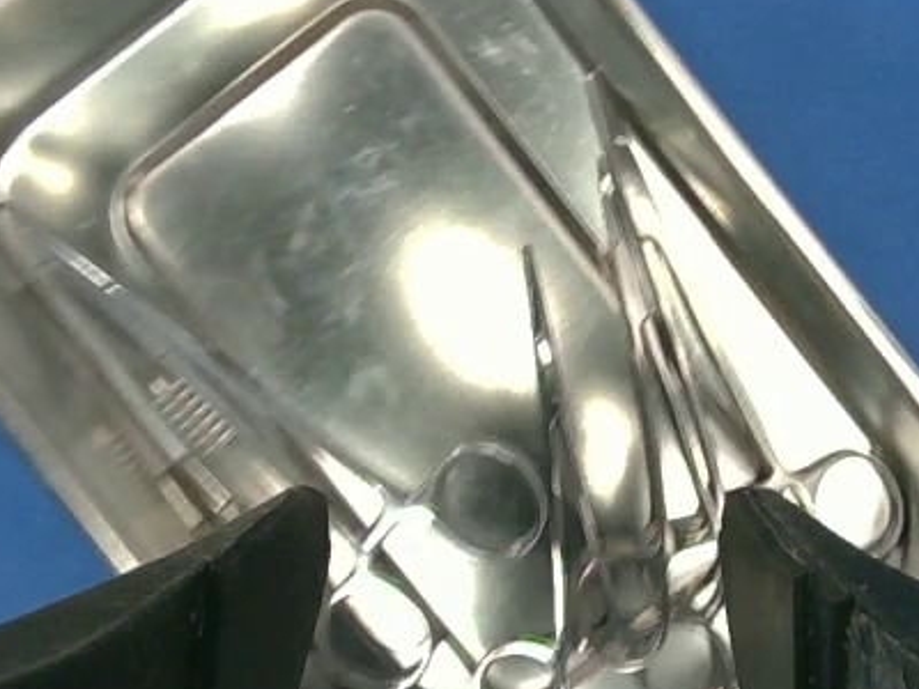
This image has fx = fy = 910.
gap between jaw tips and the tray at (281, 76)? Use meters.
It measures 0.142 meters.
